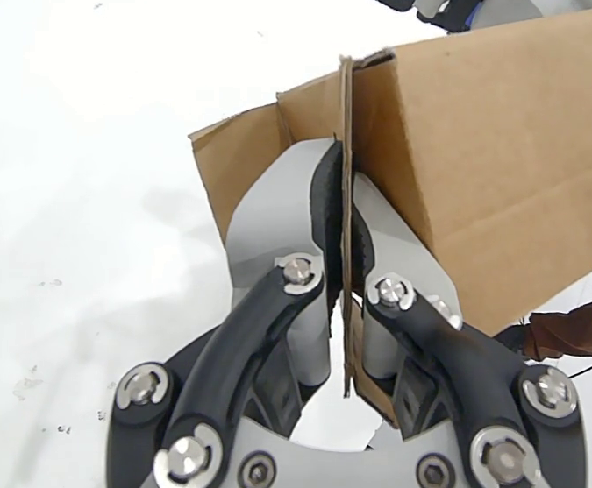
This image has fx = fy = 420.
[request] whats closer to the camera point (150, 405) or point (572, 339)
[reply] point (150, 405)
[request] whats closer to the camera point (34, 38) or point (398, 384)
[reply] point (398, 384)
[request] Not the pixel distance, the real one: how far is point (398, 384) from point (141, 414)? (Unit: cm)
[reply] 5.1 centimeters
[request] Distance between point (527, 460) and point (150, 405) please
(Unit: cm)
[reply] 6.1 centimeters
